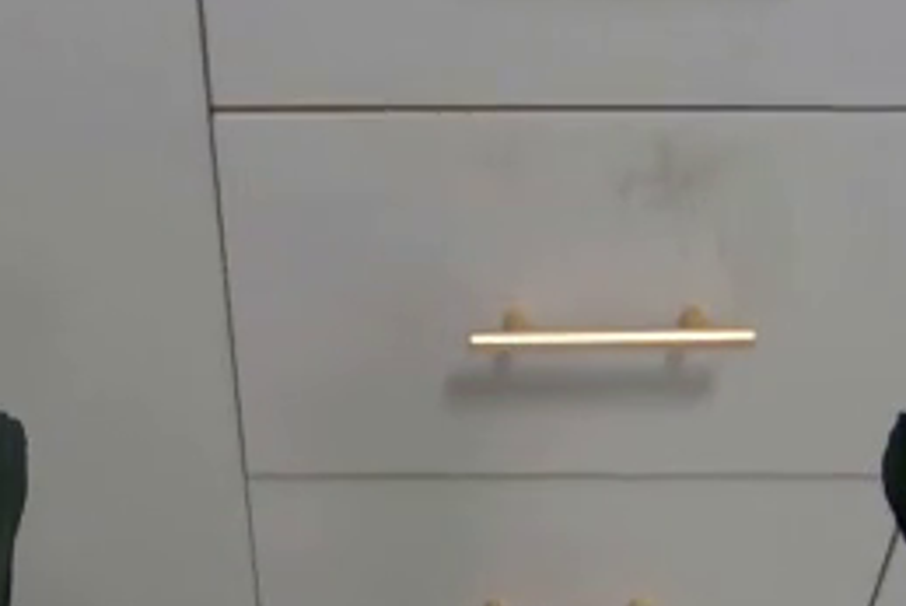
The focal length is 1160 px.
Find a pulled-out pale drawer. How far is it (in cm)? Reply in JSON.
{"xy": [746, 558], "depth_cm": 71.6}
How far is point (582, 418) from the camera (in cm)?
65.5
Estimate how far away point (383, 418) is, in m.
0.660
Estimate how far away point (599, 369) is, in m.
0.635
